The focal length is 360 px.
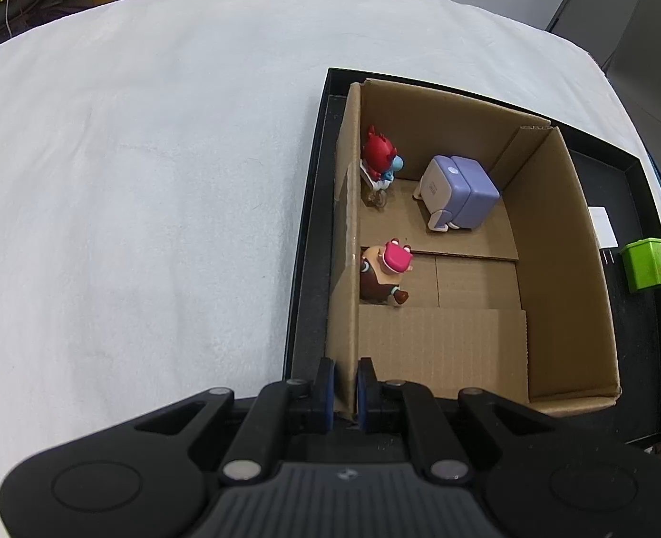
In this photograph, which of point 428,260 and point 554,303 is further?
point 428,260

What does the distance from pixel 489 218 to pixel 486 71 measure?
0.256 meters

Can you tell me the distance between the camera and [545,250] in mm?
225

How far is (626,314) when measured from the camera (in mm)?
267

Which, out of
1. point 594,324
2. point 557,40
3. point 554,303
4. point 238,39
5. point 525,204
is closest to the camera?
point 594,324

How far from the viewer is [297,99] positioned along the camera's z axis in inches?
12.80

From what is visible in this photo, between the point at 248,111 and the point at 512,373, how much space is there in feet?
1.056

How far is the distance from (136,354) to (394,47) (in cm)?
43.1

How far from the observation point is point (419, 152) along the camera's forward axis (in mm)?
251

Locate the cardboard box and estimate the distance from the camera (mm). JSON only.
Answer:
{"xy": [564, 259], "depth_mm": 204}

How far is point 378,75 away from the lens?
0.301 m

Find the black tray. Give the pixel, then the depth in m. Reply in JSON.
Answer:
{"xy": [305, 269], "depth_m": 0.251}

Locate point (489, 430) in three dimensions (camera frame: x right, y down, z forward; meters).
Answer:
(0.035, 0.035, 0.067)

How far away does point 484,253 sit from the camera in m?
0.257

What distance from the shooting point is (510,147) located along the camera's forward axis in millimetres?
232

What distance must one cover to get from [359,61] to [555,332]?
0.345 meters

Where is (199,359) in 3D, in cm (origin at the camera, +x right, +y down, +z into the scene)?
(-9.0, 6.1, 22.9)

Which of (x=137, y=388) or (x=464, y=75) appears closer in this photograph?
(x=137, y=388)

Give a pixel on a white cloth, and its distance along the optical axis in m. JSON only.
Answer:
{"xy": [136, 177], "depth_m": 0.280}

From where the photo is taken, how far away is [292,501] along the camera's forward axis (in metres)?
0.048
